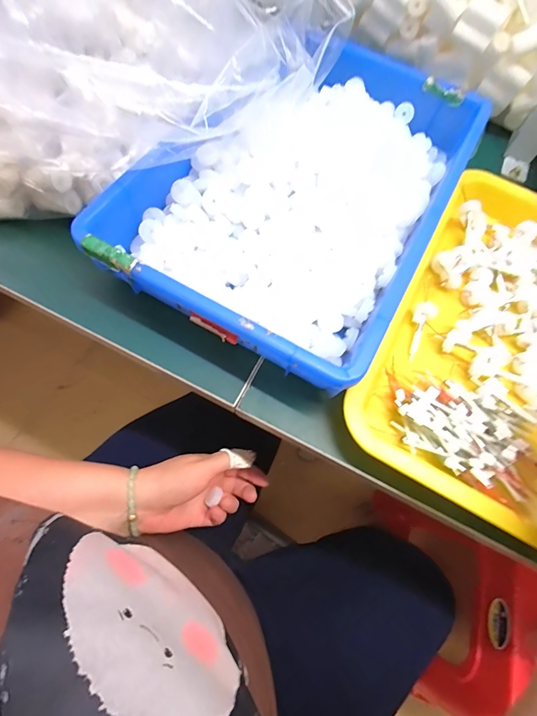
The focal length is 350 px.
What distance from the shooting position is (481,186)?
14.37 inches

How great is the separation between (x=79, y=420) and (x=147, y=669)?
2.974 ft

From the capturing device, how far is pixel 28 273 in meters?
0.318

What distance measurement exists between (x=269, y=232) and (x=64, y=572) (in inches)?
11.87

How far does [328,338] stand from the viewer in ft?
0.959

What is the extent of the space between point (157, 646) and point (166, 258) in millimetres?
279

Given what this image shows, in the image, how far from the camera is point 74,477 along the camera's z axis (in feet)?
1.046

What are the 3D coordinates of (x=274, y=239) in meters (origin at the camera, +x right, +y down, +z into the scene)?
(0.005, -0.109, 0.325)

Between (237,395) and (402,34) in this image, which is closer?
(237,395)

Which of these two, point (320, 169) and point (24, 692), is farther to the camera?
point (320, 169)

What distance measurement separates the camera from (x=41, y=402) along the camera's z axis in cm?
100.3

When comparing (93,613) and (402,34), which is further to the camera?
(402,34)

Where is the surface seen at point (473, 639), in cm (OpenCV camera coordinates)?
(30.4, 41.6, 52.2)

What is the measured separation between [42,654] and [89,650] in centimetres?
2.3

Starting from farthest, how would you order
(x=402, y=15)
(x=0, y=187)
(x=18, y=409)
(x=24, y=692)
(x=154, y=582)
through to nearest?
(x=18, y=409)
(x=402, y=15)
(x=0, y=187)
(x=154, y=582)
(x=24, y=692)

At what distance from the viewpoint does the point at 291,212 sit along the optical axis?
1.083ft

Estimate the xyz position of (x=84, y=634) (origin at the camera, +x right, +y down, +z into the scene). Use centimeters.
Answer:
(-10.3, 15.5, 19.8)

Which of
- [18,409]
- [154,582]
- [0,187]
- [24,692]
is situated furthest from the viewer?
[18,409]

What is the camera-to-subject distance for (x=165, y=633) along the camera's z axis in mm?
231

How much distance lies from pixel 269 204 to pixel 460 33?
0.294 metres

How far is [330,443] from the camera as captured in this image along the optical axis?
292mm

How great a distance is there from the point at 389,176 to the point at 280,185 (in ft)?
0.355

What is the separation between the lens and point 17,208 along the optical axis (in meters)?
0.323
